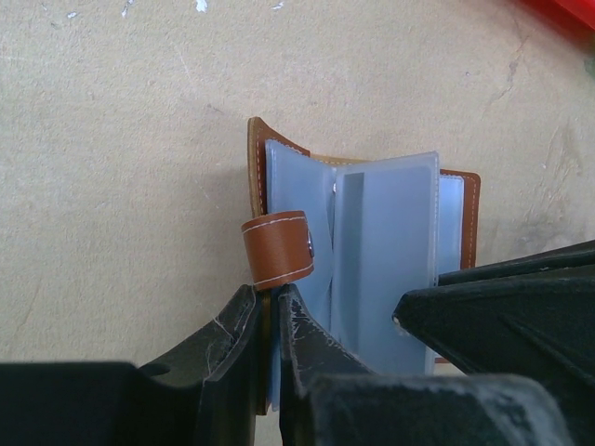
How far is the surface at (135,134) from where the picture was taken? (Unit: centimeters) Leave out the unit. 16.8
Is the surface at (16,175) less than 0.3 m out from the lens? Yes
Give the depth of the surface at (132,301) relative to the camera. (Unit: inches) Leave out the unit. 6.6
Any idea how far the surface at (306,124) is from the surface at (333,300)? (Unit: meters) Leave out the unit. 0.085
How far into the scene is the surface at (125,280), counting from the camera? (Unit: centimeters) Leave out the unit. 16.6
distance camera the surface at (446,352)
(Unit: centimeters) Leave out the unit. 13.7
